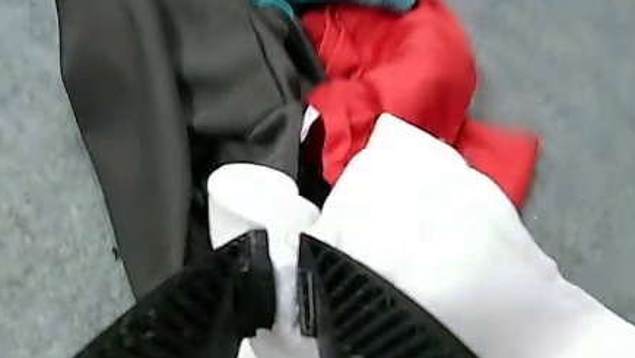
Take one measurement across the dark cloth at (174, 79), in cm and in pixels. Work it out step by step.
Actual size ≈ 13.9 cm
Opposite edges: (75, 112), (302, 37)
Size in the image = √((302 − 75)² + (112 − 37)²) = 239 px
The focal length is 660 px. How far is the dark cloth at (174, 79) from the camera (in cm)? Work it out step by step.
Depth = focal length × actual size ÷ size in the image = 660 × 13.9 ÷ 239 = 38.4 cm
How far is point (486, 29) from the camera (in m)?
0.44
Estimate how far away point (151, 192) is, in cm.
35.2
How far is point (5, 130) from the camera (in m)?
0.39
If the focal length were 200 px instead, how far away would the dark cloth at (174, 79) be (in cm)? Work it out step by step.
Depth = focal length × actual size ÷ size in the image = 200 × 13.9 ÷ 239 = 11.6 cm
